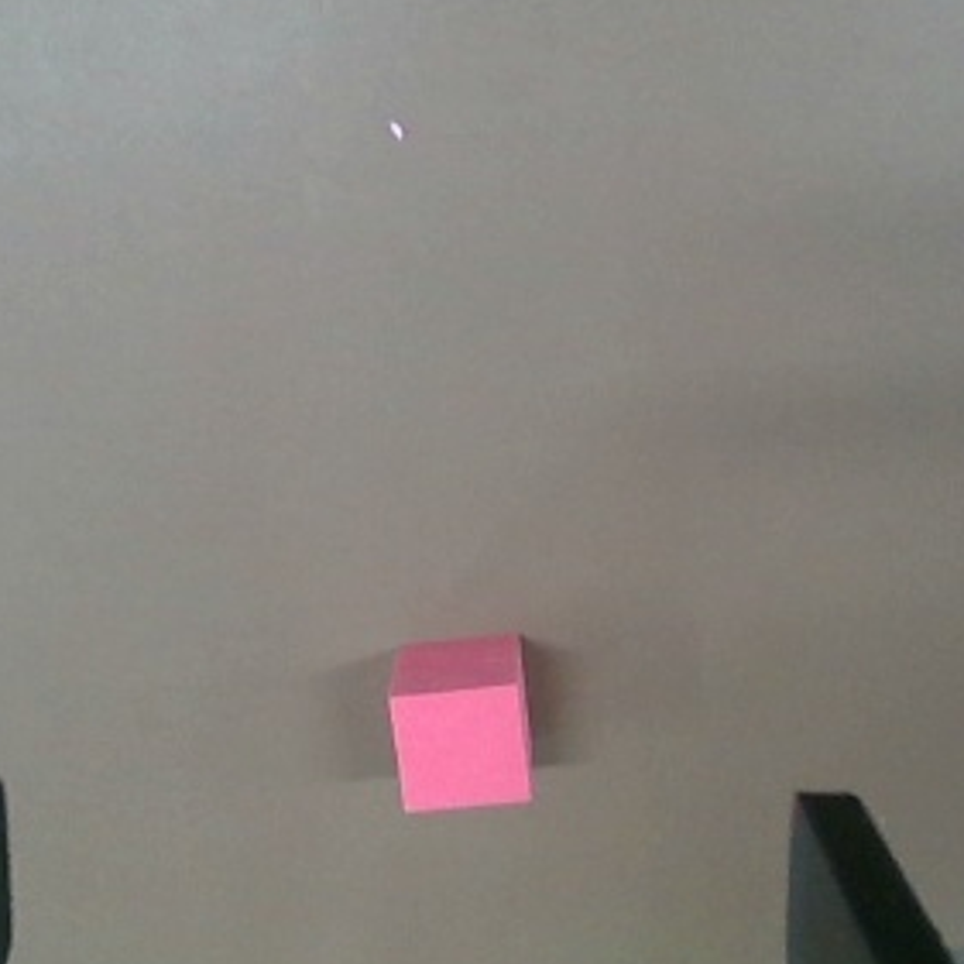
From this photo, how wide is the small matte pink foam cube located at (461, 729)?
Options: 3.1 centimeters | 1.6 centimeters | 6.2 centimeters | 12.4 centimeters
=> 6.2 centimeters
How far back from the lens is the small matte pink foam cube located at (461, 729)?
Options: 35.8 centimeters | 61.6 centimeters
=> 61.6 centimeters
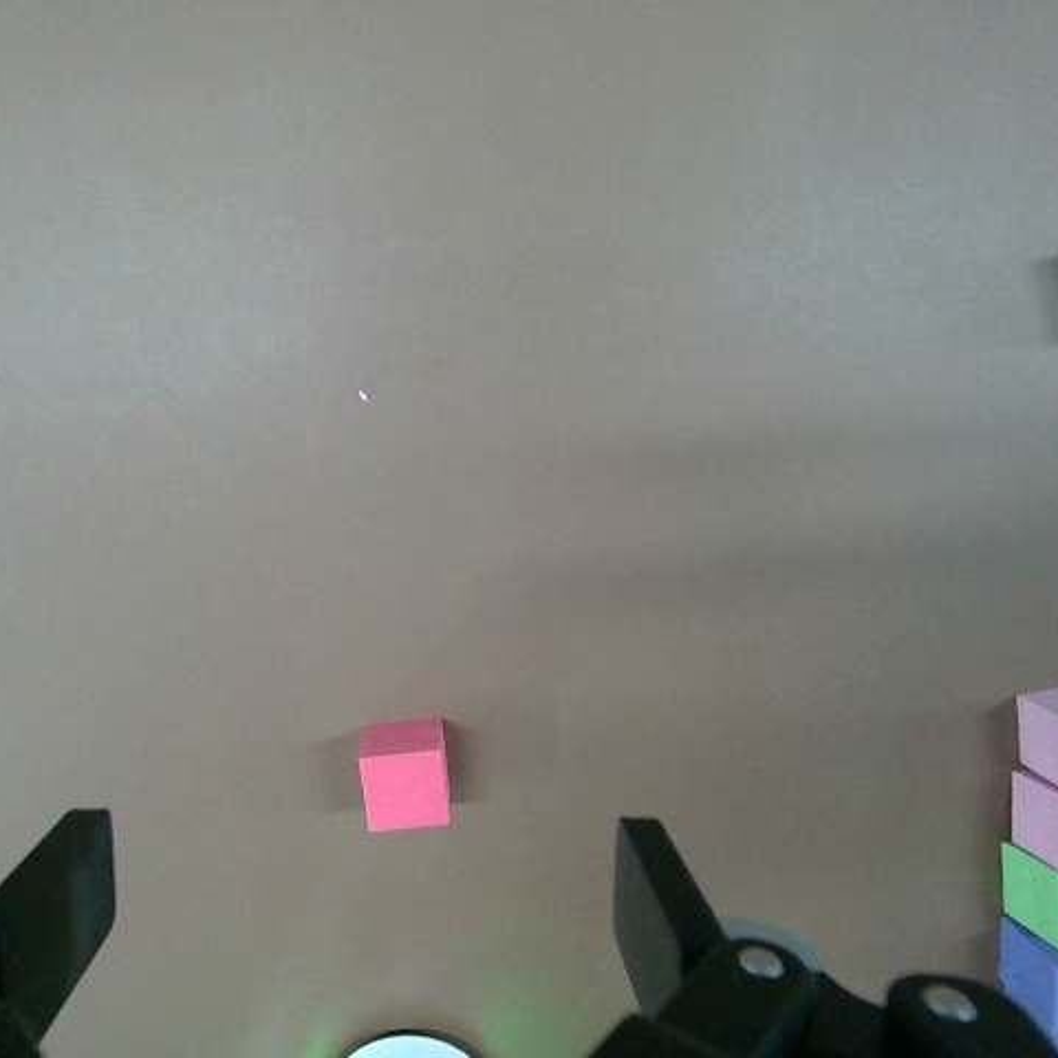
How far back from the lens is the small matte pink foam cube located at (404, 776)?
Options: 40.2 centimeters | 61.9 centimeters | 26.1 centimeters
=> 61.9 centimeters
